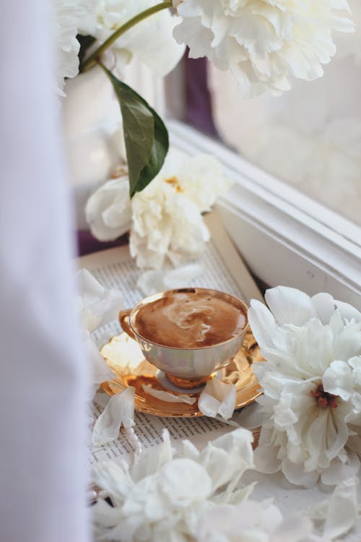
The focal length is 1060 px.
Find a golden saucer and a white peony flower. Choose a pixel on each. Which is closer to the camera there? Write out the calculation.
Golden saucer: at (146, 373), depth ≈ 90.7 cm
White peony flower: at (160, 211), depth ≈ 101.9 cm
Comparison: 90.7 < 101.9
Closer to the camera: golden saucer
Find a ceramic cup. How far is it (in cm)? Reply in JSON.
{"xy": [181, 357], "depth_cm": 83.7}
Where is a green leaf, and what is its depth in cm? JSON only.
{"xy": [140, 135], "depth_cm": 93.1}
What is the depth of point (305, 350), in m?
0.810
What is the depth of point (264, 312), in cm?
84.1
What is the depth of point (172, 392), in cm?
88.0
